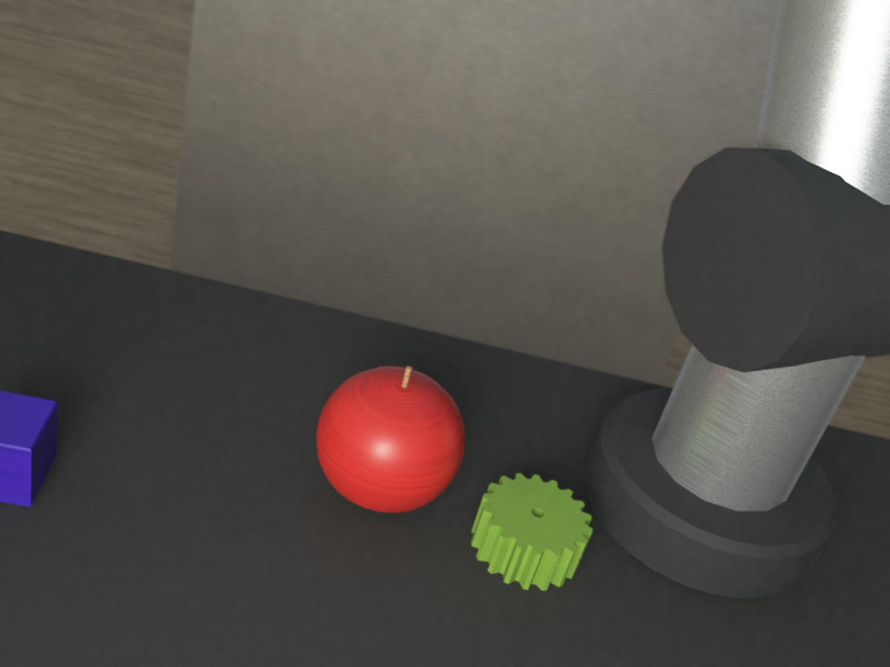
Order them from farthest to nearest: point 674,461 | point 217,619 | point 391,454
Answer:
1. point 674,461
2. point 391,454
3. point 217,619

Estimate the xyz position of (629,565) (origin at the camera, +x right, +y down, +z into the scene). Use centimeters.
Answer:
(8.7, 10.9, 50.8)

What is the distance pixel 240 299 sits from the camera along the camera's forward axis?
614mm

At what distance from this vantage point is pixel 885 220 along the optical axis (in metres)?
0.42

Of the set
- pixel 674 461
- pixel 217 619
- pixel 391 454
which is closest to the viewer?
pixel 217 619

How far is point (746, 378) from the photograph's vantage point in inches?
18.46

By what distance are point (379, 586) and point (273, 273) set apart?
1327 mm

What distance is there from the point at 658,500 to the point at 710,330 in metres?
0.09

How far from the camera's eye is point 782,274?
42.0 cm

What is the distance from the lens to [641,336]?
1.76 m

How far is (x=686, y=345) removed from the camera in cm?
199.9

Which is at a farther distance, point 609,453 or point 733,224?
point 609,453

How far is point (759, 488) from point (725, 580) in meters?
0.04

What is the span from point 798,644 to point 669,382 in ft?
4.65

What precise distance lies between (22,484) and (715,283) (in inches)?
11.83

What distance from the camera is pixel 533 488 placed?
1.648 ft

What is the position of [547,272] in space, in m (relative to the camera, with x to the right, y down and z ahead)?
(0.162, -0.097, 1.706)

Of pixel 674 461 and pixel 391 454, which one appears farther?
pixel 674 461

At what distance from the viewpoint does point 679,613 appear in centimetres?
49.0

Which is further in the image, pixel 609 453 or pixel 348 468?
pixel 609 453

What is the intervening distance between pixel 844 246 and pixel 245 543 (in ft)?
0.90

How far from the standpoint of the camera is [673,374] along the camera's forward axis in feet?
6.26

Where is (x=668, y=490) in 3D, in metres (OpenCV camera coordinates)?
(0.104, 0.073, 0.504)
